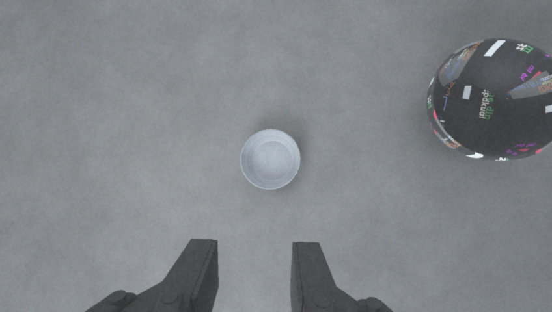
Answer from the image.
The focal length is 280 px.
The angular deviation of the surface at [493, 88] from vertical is 40 degrees.
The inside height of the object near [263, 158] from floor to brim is 1.2 centimeters.
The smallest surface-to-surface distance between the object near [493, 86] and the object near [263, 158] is 11.5 centimeters.
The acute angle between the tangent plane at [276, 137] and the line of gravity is 39 degrees.
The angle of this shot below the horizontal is 77 degrees.
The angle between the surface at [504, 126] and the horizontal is 50 degrees.
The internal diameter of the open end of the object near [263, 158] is 5.8 centimeters.
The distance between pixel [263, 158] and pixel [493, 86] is 22.3 centimeters.
